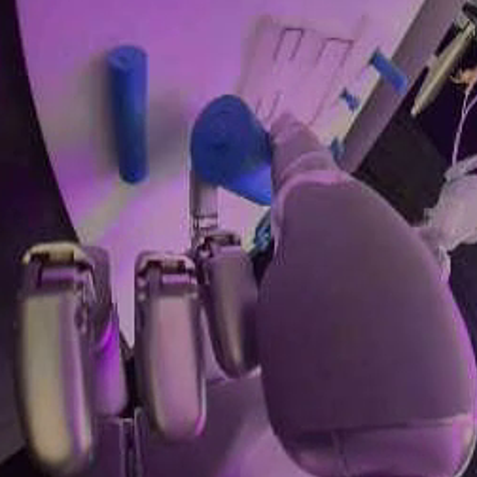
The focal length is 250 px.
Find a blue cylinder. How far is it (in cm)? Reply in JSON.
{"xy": [127, 67], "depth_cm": 7.1}
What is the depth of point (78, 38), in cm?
6.3
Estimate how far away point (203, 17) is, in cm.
9.6
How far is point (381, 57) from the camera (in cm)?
22.9
